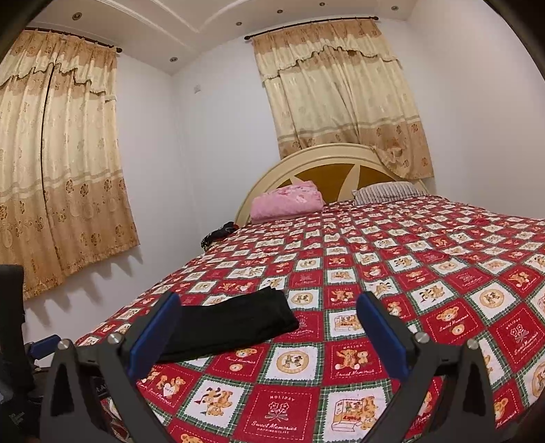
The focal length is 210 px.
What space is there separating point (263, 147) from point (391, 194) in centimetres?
122.1

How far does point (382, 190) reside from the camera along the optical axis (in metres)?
1.466

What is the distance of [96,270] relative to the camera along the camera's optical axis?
3.335ft

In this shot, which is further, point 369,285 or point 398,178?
point 398,178

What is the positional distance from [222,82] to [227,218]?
1.511 m

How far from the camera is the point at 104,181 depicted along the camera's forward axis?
1.117 m

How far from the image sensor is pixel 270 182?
1958mm

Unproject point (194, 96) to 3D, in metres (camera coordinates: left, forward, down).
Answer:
(0.881, 2.031, -1.459)

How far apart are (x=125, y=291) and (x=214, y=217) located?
119.7cm

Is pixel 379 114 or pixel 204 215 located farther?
pixel 204 215

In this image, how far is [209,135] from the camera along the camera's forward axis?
206.9 cm

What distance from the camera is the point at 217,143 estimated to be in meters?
2.060

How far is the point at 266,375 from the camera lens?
24.7 centimetres

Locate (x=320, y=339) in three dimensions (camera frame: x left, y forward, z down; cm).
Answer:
(-8.1, 30.5, 19.3)

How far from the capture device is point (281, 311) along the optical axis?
1.182 feet

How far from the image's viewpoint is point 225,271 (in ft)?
2.432

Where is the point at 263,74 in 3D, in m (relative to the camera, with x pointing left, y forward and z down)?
(0.082, 1.759, -1.474)

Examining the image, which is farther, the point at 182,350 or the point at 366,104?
the point at 366,104

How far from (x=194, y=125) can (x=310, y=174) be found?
4.547 feet

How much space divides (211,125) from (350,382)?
2.345m

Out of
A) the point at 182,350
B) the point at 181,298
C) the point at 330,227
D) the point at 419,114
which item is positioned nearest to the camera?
the point at 182,350

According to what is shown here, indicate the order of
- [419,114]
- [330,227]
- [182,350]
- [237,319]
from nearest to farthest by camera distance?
[182,350] < [237,319] < [330,227] < [419,114]

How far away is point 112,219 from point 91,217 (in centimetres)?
17.4
